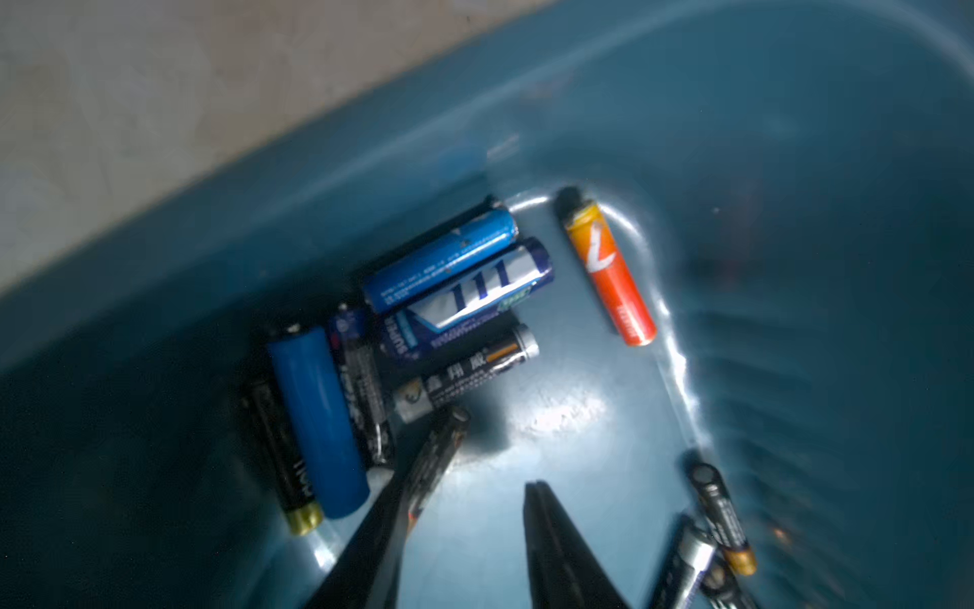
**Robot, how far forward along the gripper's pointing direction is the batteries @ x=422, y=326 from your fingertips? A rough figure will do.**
1 cm

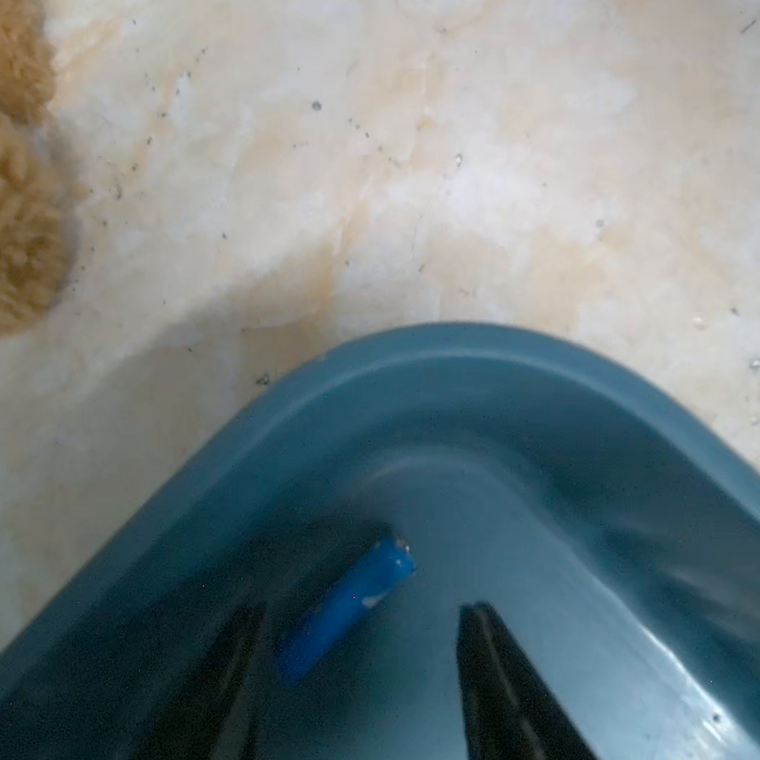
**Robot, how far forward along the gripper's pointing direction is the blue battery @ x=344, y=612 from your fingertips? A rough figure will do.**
2 cm

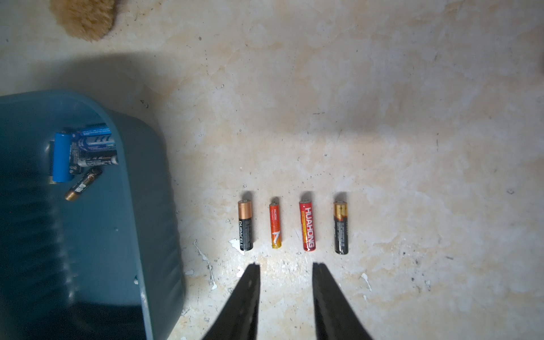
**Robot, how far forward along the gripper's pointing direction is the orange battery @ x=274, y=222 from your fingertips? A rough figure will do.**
9 cm

